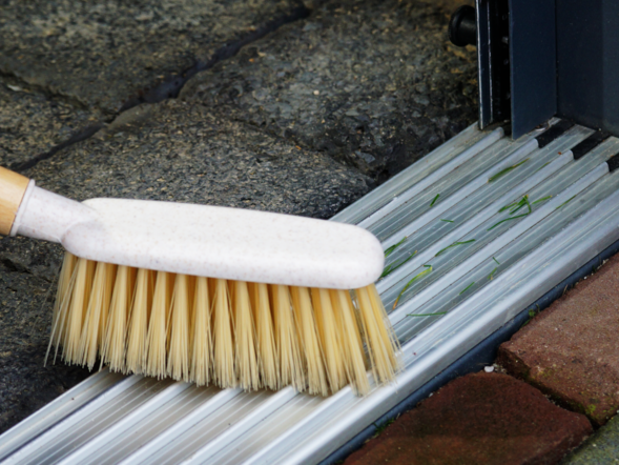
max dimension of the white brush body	156 mm
